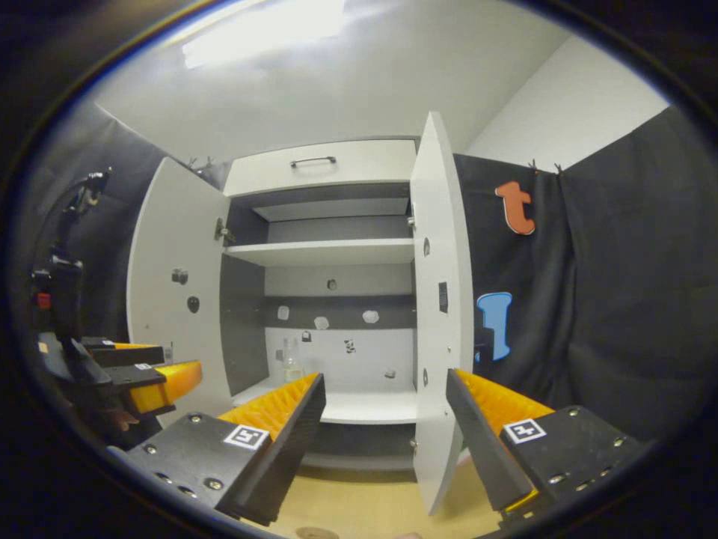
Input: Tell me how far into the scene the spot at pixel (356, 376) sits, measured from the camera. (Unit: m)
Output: From the lens, the spot at pixel (356, 376) is about 0.750 meters away.
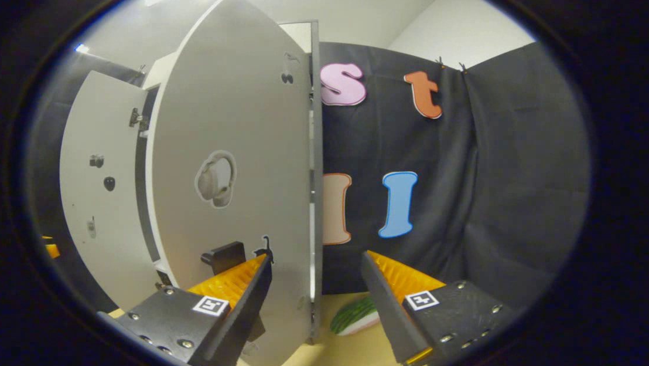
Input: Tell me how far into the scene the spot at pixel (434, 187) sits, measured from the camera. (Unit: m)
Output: From the lens, the spot at pixel (434, 187) is about 0.748 meters away.
